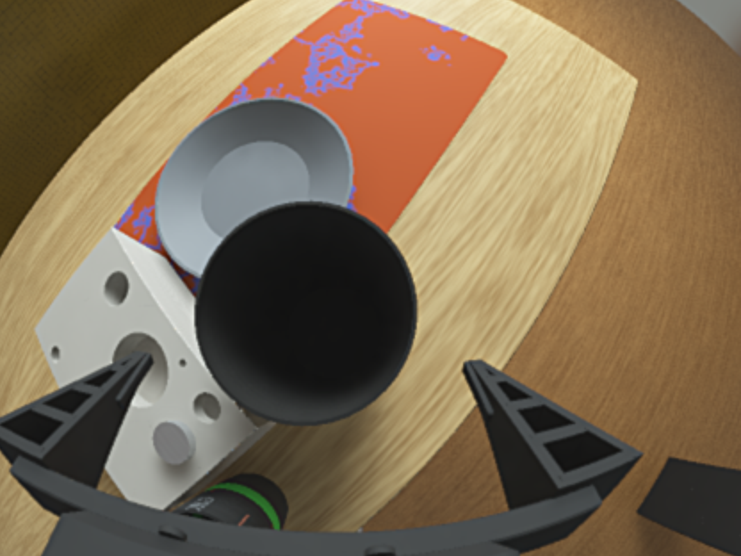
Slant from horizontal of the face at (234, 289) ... 86°
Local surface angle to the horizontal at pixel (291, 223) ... 87°
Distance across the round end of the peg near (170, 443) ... 2.7 cm
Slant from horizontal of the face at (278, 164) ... 0°
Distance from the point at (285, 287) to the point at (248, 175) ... 12.9 cm
